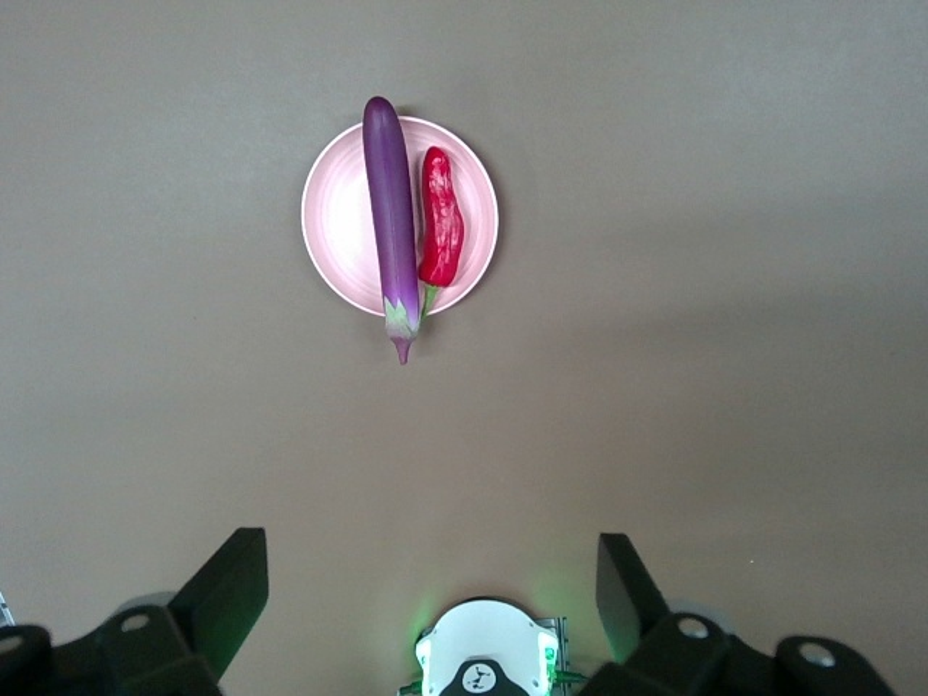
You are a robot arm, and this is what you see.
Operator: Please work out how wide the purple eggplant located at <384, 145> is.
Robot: Looks like 37 millimeters.
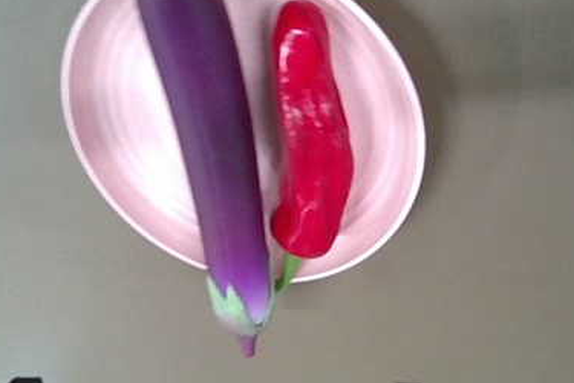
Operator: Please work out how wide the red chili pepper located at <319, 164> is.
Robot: Looks like 32 millimeters.
